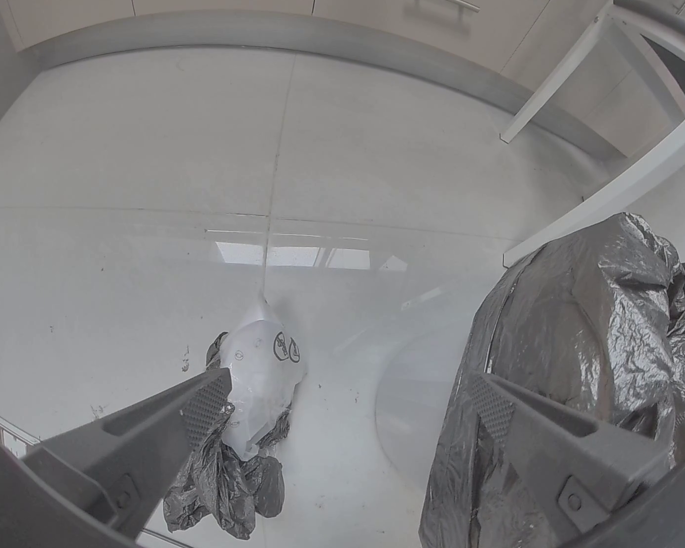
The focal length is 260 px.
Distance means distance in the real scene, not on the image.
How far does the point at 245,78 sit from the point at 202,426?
1.835 ft

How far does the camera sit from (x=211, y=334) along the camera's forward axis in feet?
0.846

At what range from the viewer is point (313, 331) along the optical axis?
285mm

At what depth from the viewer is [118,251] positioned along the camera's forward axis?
0.255m

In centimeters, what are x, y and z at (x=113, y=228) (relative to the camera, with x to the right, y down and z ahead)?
(-30.0, -5.3, 26.1)

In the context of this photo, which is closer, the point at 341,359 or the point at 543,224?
the point at 341,359

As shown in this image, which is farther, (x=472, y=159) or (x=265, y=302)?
(x=472, y=159)

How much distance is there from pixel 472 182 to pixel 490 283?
0.660 ft

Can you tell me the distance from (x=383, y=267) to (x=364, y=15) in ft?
1.602

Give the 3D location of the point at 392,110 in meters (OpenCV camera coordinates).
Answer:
(0.102, -0.330, 0.451)

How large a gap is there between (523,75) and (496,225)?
43.3cm

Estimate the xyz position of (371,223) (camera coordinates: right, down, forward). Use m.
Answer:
(0.041, -0.071, 0.350)

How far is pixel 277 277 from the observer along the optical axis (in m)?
0.295

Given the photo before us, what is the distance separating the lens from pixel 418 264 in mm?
345

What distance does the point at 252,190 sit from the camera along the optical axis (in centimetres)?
32.4

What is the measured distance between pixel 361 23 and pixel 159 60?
1.473 ft

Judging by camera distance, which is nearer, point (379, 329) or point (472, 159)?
point (379, 329)

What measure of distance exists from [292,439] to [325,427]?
37 mm

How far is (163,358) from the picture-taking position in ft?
0.775

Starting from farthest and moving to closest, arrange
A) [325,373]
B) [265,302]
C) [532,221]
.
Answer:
[532,221] → [325,373] → [265,302]

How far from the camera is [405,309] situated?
31.9cm

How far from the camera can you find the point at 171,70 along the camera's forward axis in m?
0.368

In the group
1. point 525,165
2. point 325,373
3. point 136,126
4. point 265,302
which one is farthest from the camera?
point 525,165
